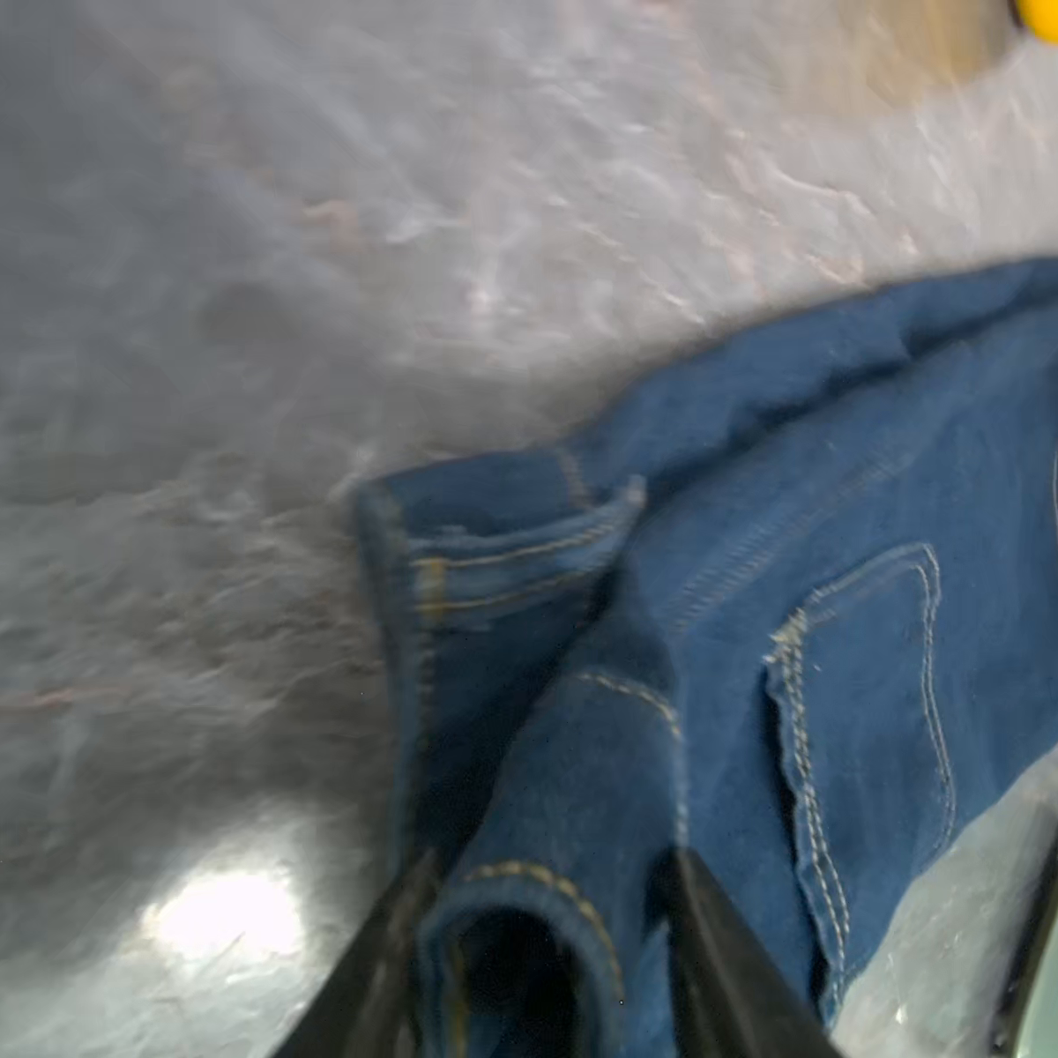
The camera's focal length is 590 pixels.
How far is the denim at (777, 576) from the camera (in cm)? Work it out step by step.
Actual size: about 19.8 cm
Endpoints: (744, 330), (836, 1011)
Size in the image = sqrt((836 - 744)^2 + (1011 - 330)^2) = 687 px
Distance = focal length * actual size / size in the image = 590 * 19.8 / 687 = 17.0 cm
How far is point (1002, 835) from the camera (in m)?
0.414
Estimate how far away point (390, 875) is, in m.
0.120
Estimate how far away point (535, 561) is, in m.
0.113
